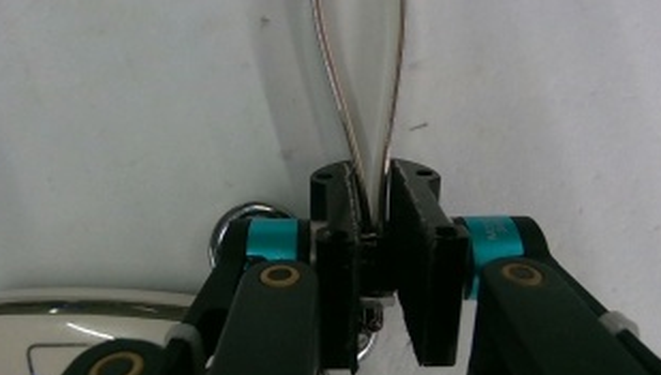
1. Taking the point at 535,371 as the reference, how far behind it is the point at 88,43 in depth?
53 millimetres.
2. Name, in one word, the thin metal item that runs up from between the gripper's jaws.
Wire
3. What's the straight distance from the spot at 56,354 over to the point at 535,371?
Looks like 98 millimetres.
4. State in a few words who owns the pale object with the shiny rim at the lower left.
Can't tell from the photo
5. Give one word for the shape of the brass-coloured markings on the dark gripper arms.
Rings
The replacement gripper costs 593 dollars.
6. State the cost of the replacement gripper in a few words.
593 dollars
